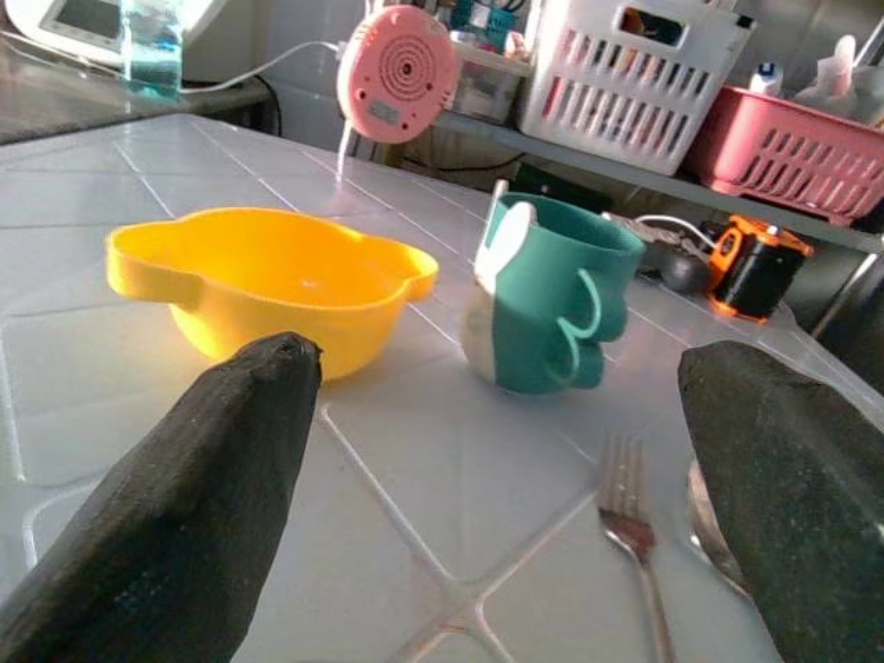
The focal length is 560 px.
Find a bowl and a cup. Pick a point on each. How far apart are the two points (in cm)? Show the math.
Bowl: at (278, 283), depth ≈ 30.1 cm
Cup: at (546, 297), depth ≈ 26.6 cm
Difference in the image plane ≈ 13.8 cm
Depth difference = 30.1 − 26.6 = 3.5 cm
Distance = √(difference in the image plane² + depth difference²) = √(13.8² + 3.5²) = 14.2 cm
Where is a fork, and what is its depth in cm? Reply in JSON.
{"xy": [627, 517], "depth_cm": 23.6}
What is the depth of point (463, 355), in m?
0.330
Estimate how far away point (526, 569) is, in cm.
20.1
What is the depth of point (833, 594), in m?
0.063
